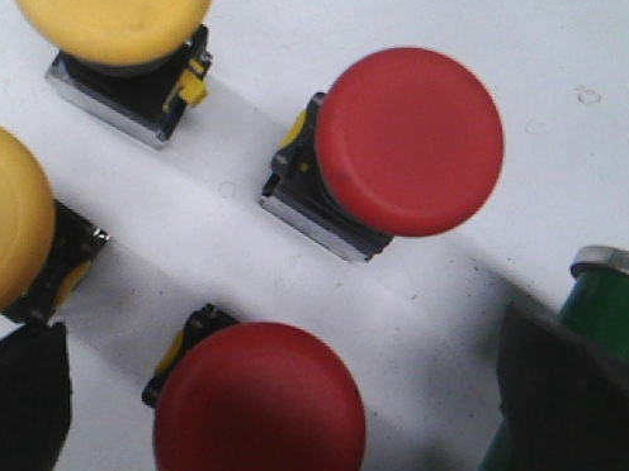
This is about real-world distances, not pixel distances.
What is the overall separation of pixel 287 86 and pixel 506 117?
75mm

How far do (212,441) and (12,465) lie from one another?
3.6cm

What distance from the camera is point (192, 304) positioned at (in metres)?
0.184

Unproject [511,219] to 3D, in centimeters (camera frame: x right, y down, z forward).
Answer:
(6.5, -0.5, 20.8)

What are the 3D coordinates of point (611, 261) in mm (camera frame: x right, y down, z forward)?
(65, 6, 141)

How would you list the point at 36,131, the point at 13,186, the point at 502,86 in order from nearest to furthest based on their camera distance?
the point at 13,186, the point at 36,131, the point at 502,86

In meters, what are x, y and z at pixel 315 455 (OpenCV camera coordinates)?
(0.000, 0.039, 0.112)

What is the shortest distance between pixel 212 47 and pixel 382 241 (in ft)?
0.278

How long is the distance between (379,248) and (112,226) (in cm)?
7.9

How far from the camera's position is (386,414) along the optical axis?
7.61 inches

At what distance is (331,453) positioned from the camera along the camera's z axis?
112mm

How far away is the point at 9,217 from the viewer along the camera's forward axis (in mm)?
105

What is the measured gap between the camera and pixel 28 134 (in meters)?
0.179

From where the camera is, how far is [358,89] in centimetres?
12.2

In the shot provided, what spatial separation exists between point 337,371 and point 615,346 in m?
0.062

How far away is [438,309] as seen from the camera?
0.657 ft

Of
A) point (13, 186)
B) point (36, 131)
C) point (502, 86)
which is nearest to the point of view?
point (13, 186)

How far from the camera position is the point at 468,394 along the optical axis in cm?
19.9

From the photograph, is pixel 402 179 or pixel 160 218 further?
pixel 160 218

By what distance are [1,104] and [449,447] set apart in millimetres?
169

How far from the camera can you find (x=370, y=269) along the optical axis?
19.7 centimetres

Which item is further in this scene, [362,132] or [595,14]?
[595,14]

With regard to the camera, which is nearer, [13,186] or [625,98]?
[13,186]
